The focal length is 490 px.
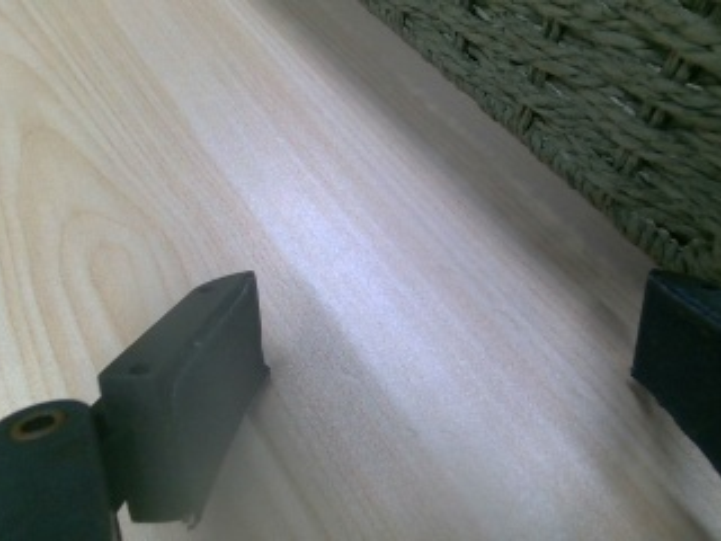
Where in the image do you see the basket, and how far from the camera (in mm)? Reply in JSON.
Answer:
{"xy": [652, 102], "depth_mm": 74}

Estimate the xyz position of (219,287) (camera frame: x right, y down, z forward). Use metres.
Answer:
(-0.023, 0.003, 0.084)

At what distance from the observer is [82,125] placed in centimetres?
14.6

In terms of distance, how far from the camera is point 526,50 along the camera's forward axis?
9.6 centimetres

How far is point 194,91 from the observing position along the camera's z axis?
0.483ft

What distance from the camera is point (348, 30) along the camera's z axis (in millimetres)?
156

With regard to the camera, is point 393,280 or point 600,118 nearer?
point 600,118

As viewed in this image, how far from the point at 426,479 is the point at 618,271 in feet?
0.204

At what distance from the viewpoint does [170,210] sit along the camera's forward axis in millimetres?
128

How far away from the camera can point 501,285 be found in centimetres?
10.8

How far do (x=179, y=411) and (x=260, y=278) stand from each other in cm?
5.5

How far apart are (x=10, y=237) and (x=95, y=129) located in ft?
0.123

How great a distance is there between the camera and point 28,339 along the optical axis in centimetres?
11.5

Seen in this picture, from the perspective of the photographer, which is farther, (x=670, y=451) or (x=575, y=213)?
(x=575, y=213)

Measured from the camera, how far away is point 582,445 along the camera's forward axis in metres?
0.090

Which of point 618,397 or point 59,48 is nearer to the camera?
point 618,397

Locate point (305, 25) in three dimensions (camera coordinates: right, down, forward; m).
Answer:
(-0.017, -0.078, 0.158)

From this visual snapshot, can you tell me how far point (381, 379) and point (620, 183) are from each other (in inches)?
2.38
